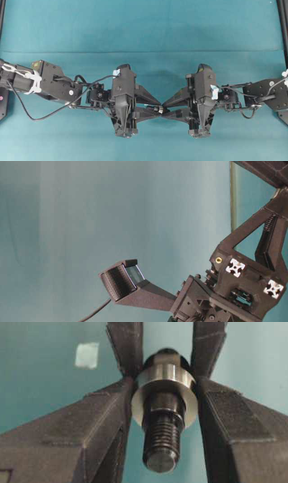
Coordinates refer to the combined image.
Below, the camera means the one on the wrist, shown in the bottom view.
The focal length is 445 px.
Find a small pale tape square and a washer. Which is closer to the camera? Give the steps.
Small pale tape square: pixel (87, 355), depth ≈ 20.5 cm
Washer: pixel (163, 386), depth ≈ 15.1 cm
Comparison: 15.1 < 20.5
Closer: washer
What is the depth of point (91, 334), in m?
0.211
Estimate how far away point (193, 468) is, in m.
0.188
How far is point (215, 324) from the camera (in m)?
0.131
